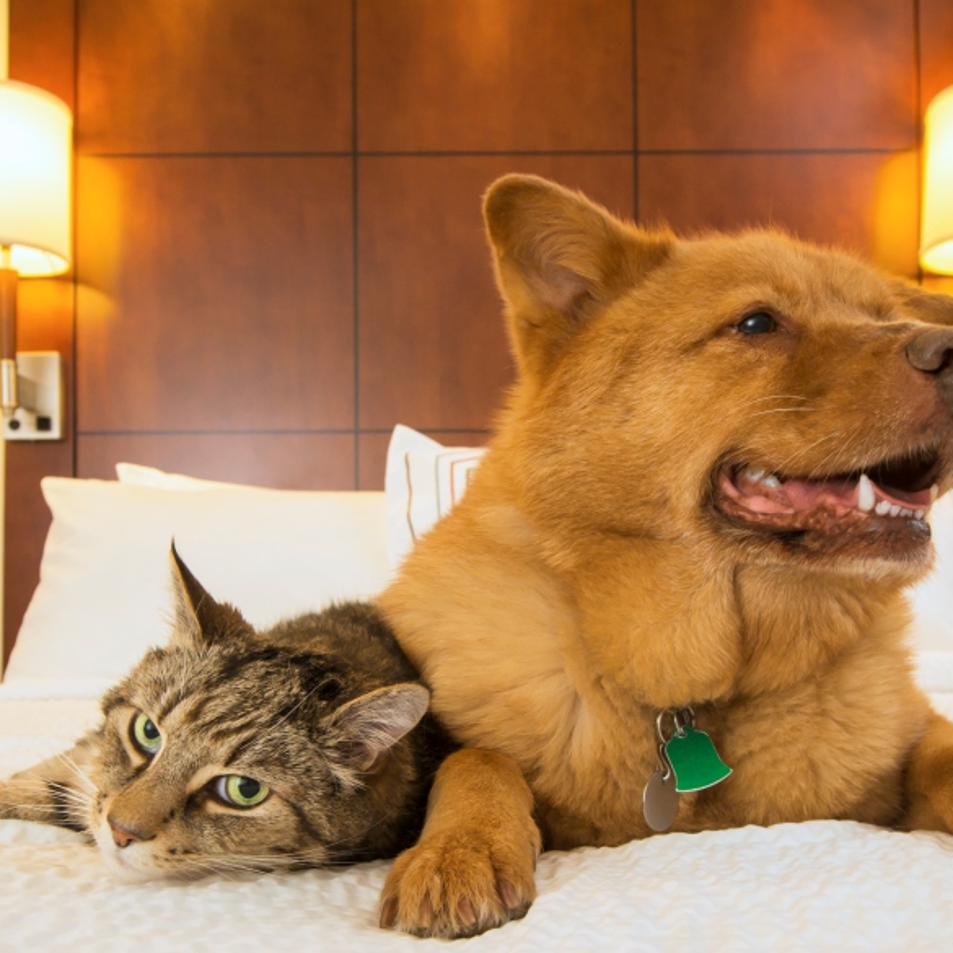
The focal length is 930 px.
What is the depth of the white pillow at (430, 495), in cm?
243.2
